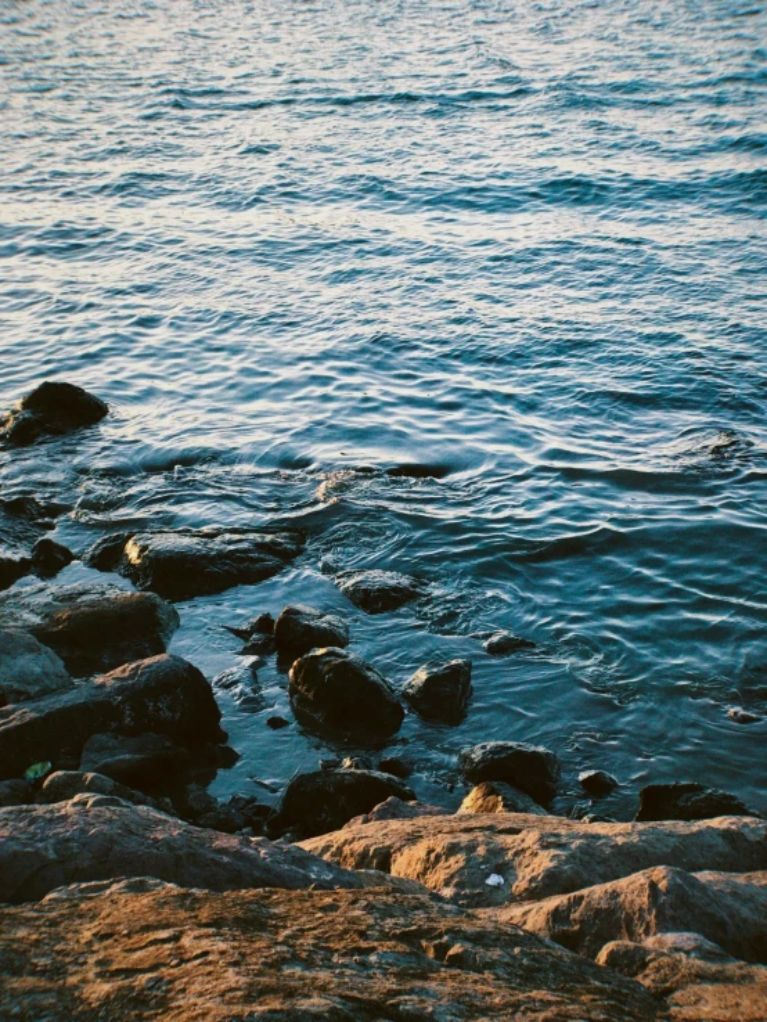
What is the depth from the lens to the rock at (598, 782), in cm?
666.0
